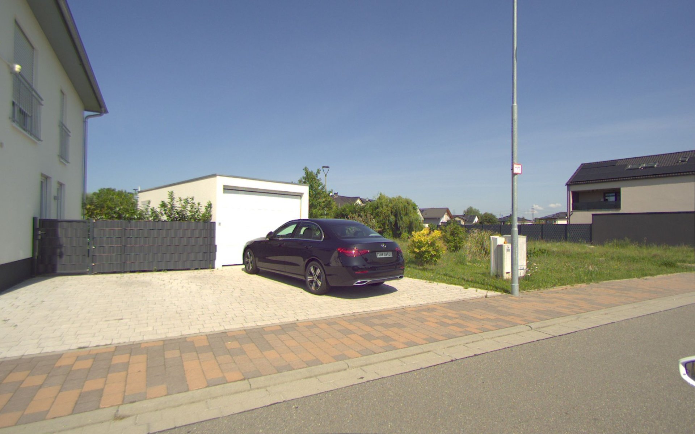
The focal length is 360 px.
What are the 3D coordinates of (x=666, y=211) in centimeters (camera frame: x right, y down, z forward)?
(2904, -69, 3268)

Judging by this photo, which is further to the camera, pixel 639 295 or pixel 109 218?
pixel 109 218

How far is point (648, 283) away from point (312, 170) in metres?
14.3

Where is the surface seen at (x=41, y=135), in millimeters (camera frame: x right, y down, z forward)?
(-7575, -1997, 8734)

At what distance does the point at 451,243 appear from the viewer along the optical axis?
61.3ft

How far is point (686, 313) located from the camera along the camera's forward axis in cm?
599

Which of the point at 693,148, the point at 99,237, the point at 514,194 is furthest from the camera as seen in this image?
the point at 693,148

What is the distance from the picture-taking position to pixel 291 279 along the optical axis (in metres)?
8.21

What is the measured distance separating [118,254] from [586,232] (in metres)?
42.1

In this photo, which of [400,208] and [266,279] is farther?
[400,208]

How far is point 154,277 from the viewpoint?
8115 millimetres

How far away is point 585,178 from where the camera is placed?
40102mm

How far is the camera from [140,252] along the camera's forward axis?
902 centimetres

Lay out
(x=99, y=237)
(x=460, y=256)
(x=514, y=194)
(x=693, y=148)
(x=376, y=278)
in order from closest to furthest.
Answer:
(x=376, y=278) → (x=514, y=194) → (x=99, y=237) → (x=460, y=256) → (x=693, y=148)

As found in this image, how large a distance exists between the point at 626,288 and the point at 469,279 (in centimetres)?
335

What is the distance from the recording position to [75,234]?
8.37 metres

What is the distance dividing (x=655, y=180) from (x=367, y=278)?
4162 centimetres

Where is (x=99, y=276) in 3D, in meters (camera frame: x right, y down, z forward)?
(-5.53, 1.20, 7.84)

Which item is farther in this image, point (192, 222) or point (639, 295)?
point (192, 222)

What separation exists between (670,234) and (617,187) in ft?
23.0

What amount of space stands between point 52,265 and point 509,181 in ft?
33.9

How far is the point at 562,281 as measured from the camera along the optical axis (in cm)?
863

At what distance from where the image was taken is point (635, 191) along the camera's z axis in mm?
36472
